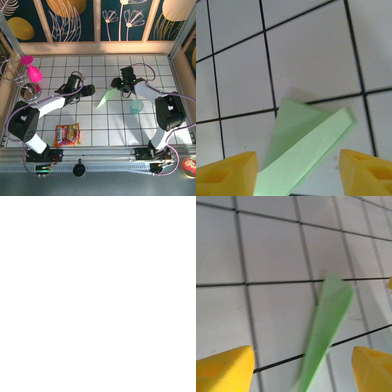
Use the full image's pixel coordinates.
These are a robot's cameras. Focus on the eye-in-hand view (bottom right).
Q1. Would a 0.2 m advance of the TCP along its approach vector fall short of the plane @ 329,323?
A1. Nope

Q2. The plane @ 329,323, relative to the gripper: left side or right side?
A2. Right

